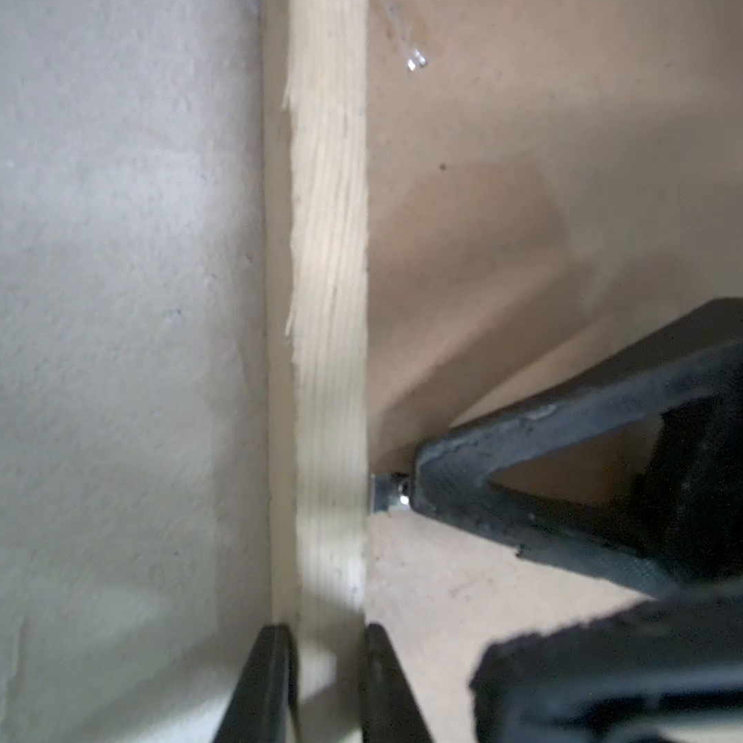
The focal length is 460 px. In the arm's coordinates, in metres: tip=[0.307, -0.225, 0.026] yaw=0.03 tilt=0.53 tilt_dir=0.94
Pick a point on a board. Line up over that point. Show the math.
Board: pixel (329, 283)
Where the gripper would land: (299, 621)
Error right in the picture ≈ -0.002 m
Error up in the picture ≈ 0.068 m
Picture right, in the arm's axes = (cos(yaw), sin(yaw)) = (cos(0.03), sin(0.03)) = (1.000, 0.030)
Picture up, in the arm's axes = (-sin(yaw), cos(yaw)) = (-0.030, 1.000)
Move = error right × picture right + error up × picture up = -0.002 × (1.000, 0.030) + 0.068 × (-0.030, 1.000) = (-0.004, 0.068) m
New position = tip + move = (0.307, -0.225) + (-0.004, 0.068) = (0.303, -0.157) m
Distance to move = √((-0.004)² + 0.068²) = 0.068 m
Lined up before the move (within 0.02 m)? 0.068 ≥ 0.02, so no
